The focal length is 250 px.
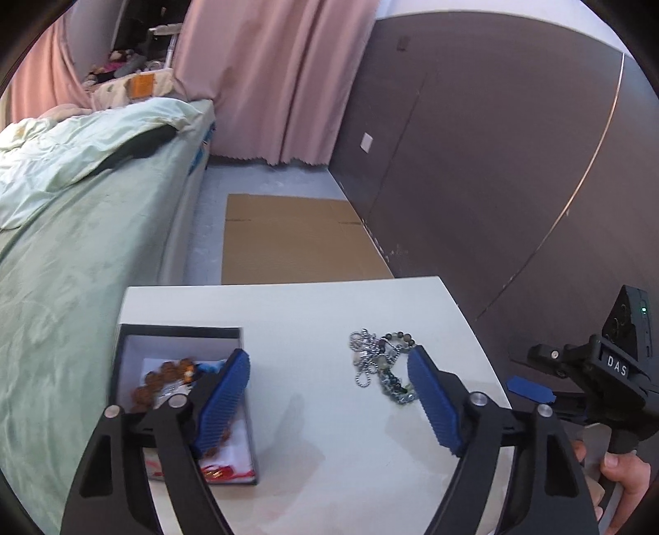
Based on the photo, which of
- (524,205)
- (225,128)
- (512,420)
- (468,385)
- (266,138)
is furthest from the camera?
(266,138)

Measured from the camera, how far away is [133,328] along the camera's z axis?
0.506 feet

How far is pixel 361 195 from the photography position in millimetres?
1304

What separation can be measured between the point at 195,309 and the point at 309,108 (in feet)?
4.84

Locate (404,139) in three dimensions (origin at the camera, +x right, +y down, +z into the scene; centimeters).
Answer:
(32.0, -61.1, 93.3)

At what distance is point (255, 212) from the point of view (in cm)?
115.7

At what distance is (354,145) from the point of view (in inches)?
52.71

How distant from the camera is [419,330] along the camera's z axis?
0.31m

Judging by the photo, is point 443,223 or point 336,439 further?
point 443,223

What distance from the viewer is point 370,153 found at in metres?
1.19

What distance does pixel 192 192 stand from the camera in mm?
780

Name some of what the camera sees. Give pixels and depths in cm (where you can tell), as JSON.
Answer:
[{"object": "white table", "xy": [313, 313], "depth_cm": 28.5}, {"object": "dark wall", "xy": [494, 165], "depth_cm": 56.8}, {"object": "pale green quilt", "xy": [70, 198]}, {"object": "open black box", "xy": [151, 350], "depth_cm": 17.6}]

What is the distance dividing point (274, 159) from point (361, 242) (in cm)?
81.1

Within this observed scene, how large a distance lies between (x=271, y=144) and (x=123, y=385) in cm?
155.4

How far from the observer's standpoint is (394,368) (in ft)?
0.85

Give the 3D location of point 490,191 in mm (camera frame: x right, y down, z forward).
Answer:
(471, -265, 602)

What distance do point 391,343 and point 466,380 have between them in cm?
11.3

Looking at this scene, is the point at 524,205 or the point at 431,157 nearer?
the point at 524,205
